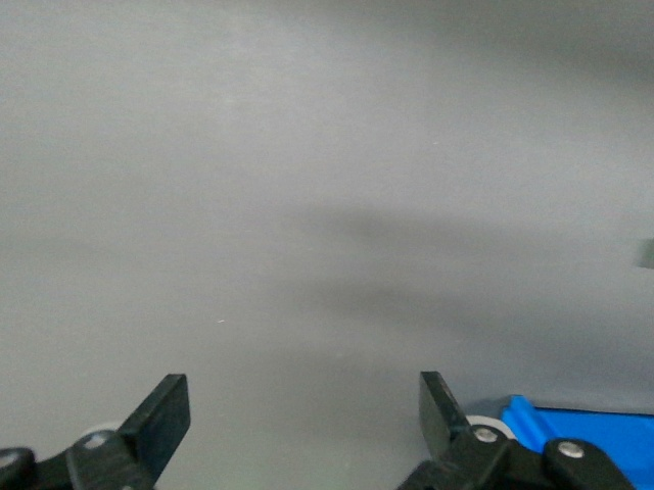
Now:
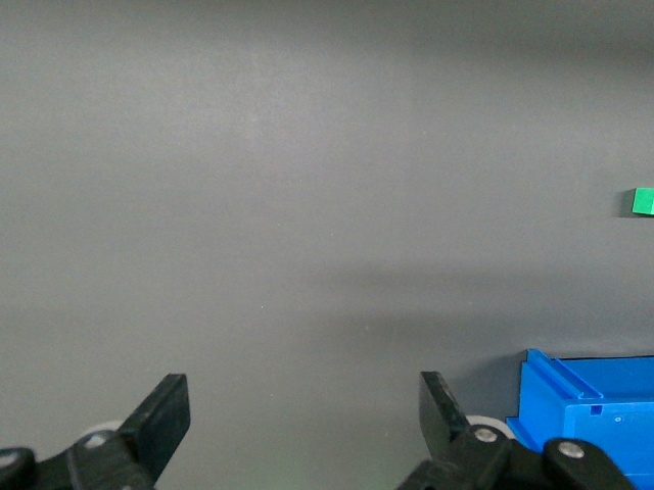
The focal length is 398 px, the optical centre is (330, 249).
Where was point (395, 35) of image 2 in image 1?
[417, 14]
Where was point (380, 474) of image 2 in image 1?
out of view
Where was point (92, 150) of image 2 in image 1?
[19, 114]
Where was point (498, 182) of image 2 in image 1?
[511, 211]
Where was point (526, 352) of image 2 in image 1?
[510, 398]
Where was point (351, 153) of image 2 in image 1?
[343, 157]
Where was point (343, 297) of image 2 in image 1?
[316, 320]
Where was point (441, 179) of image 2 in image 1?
[447, 200]
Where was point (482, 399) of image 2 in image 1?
hidden
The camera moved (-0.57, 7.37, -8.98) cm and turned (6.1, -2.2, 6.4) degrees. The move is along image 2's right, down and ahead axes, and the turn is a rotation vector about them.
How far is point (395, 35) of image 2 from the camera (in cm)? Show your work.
Same point in image 1: (417, 14)
Lens distortion: small
Corrected for the turn = (417, 14) rotated by (-6.1, 2.2, -6.4) degrees = (405, 58)
Parallax in y = 58 - 35 = 23 px
Pixels from centre = 58 - 249 = -191 px
Depth = (focal length * move down - pixels from centre * move ahead) / parallax = (398 * 7.37 - (-191) * (-8.98)) / 23 = (2933.26 - 1715.18) / 23 = 1218.08 / 23 = 53.0 cm
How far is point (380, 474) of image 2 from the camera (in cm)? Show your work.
Same point in image 1: out of view, so can't triangulate
Depth by eye ≈ 64.1 cm
